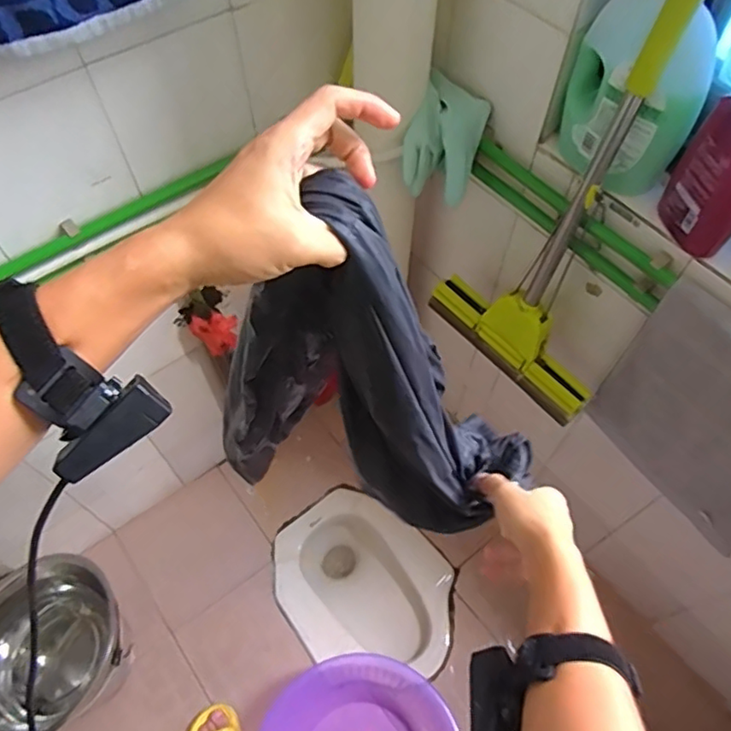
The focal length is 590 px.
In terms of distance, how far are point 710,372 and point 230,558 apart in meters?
1.176

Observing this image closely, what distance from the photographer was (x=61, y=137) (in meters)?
0.740

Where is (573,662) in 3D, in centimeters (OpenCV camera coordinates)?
(13.0, 18.5, 36.7)

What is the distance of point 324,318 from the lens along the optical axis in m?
0.423

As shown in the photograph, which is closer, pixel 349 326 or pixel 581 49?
pixel 349 326

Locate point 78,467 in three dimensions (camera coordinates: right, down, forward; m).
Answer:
(-0.167, 0.059, 0.341)

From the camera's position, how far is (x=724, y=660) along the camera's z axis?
123.9 cm

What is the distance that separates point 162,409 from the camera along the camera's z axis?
1.180ft

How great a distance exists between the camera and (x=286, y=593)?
1.445 m

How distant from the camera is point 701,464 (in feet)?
2.919

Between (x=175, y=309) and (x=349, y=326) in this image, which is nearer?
(x=349, y=326)

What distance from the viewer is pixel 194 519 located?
152.8 cm

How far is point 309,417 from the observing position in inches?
62.36

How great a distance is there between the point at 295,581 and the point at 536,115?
3.906 ft

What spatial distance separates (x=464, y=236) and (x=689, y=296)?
0.459m

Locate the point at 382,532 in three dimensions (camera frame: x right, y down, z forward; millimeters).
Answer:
(46, 462, 1627)

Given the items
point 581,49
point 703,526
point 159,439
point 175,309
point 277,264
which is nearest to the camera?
point 277,264

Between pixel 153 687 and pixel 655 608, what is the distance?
114.7 centimetres

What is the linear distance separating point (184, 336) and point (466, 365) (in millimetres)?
652

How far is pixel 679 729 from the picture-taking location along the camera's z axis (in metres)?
1.354

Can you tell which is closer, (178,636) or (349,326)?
(349,326)

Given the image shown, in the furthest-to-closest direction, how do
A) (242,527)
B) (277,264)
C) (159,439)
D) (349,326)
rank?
(242,527) → (159,439) → (349,326) → (277,264)

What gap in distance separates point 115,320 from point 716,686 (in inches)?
61.29
